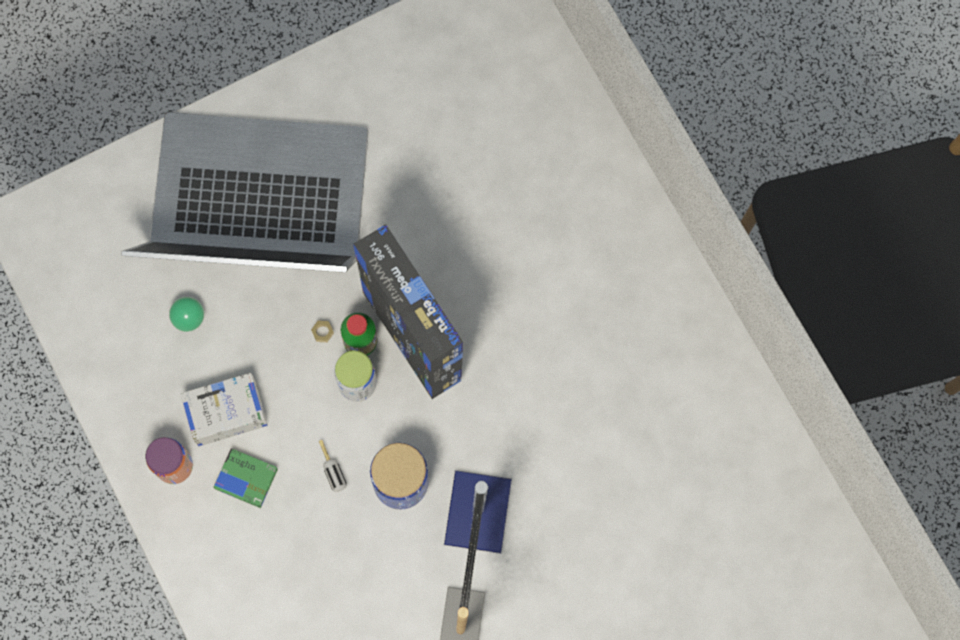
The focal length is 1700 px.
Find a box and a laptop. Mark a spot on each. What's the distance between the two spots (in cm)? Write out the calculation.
Box: pixel (245, 478), depth: about 268.0 cm
Laptop: pixel (257, 192), depth: about 280.5 cm
Difference across the image: about 46.0 cm
Depth difference = 280.5 - 268.0 = 12.5 cm
Straight-line distance = sqrt(difference across the image^2 + depth difference^2) = sqrt(46.0^2 + 12.5^2) = 47.7 cm
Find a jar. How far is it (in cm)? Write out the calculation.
Location: (169, 460)
Edge pixels: (155, 474), (182, 447)
Size in pixels = sqrt((182 - 155)^2 + (474 - 447)^2) = 38 px
Actual size: about 5.7 cm
Distance from the camera = focal length * actual size / size in pixels = 1700 * 5.7 / 38 = 255.0 cm
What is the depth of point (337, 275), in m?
2.788
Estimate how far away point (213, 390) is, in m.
2.675
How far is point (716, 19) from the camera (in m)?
3.725
